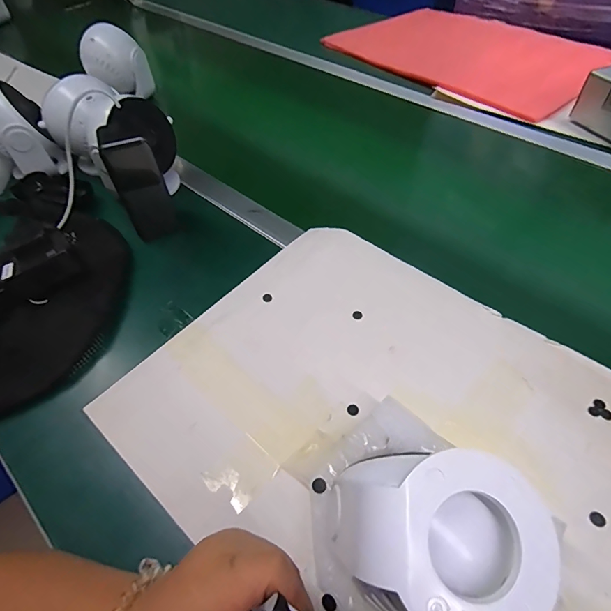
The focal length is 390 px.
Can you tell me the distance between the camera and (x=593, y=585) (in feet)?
0.90

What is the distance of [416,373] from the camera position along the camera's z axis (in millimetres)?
377

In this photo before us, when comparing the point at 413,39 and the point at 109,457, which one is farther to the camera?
the point at 413,39

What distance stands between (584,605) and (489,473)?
0.17m

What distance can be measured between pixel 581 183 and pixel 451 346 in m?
0.97

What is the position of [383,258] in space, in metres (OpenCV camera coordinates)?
(0.094, -0.056, 0.468)

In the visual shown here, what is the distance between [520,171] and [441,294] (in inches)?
36.92

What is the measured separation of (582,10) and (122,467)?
120.9 cm

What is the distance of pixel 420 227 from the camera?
1.52m

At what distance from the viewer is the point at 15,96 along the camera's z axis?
53.4cm

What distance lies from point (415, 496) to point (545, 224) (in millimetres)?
1212

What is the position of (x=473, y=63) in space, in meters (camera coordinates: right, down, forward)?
(0.374, -0.537, 0.870)

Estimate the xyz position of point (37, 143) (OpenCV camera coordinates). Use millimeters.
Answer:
(-382, -231, 559)

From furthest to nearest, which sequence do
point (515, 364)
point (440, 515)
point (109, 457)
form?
point (515, 364) → point (109, 457) → point (440, 515)

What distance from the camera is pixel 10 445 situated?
0.34 m

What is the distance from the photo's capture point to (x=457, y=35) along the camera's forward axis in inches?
36.43

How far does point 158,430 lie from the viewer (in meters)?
0.35

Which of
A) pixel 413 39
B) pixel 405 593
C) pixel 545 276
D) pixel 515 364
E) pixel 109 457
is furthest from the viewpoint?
pixel 545 276

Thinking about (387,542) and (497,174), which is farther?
(497,174)

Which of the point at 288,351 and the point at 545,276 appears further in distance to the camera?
the point at 545,276

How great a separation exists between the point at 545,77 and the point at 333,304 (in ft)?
2.47

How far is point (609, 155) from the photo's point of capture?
25.61 inches

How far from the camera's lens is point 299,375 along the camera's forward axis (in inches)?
14.95
